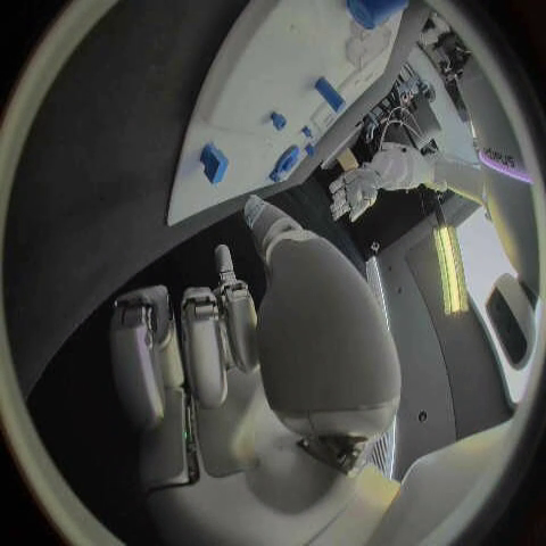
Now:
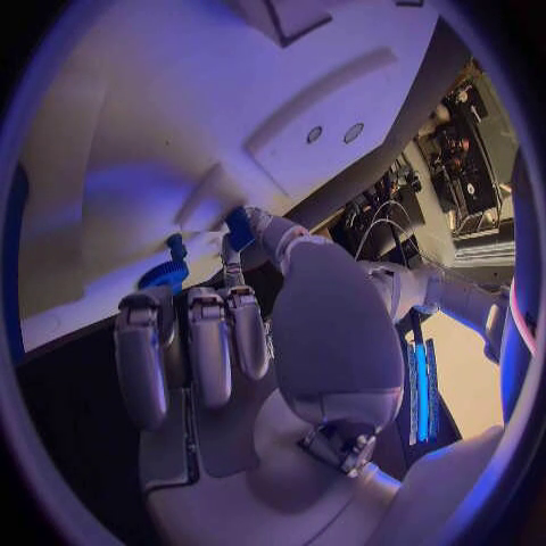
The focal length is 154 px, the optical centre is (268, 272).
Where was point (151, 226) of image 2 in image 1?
[305, 119]
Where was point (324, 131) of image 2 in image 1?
[358, 82]
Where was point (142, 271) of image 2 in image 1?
[285, 148]
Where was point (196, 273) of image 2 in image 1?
hidden
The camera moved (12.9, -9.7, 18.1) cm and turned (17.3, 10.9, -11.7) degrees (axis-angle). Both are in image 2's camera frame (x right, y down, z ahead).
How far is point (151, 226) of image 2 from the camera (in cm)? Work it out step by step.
Same point in image 1: (305, 119)
Lens distortion: too large to triangulate
Depth ≈ 8.5 cm
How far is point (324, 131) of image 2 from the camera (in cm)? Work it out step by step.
Same point in image 1: (358, 82)
Lens distortion: too large to triangulate
Depth ≈ 8.8 cm
